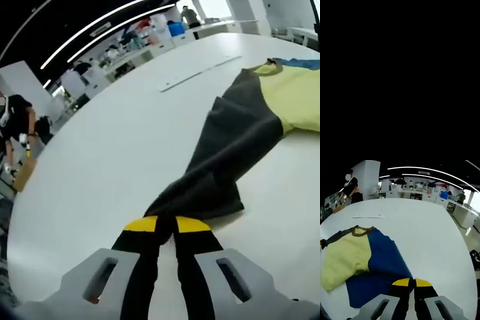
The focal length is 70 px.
Ranking point [375, 281] and point [404, 247] by depth, the farther comes out as point [404, 247].
From where the picture was taken, the blue sleeve near [383, 270] is about 14.3 centimetres away.
Point [438, 303] sits 3.9 centimetres from the camera.
Judging by eye, point [379, 247] is 21.5 centimetres from the camera.
Point [405, 187] has a depth from the camera of 400.2 centimetres.
The depth of point [380, 240] is 24.1 centimetres.
The Euclidean distance from the blue sleeve near [383, 270] to point [438, 303] measures 12.7 centimetres.
The depth of point [408, 232] is 28.2 centimetres.
